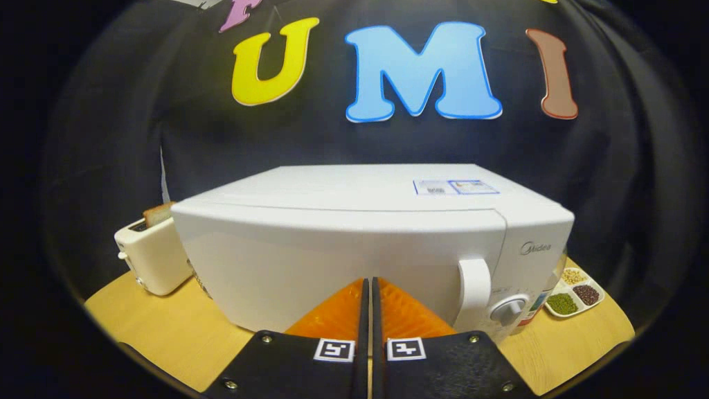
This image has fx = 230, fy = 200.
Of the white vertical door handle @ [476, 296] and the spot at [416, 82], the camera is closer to the white vertical door handle @ [476, 296].
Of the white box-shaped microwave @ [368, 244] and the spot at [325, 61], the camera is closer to the white box-shaped microwave @ [368, 244].
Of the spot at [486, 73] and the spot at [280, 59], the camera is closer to the spot at [486, 73].
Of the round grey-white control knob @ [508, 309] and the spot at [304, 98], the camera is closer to the round grey-white control knob @ [508, 309].
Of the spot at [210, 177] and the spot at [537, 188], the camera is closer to the spot at [537, 188].
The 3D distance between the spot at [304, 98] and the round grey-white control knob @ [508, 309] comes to 23.9 inches.
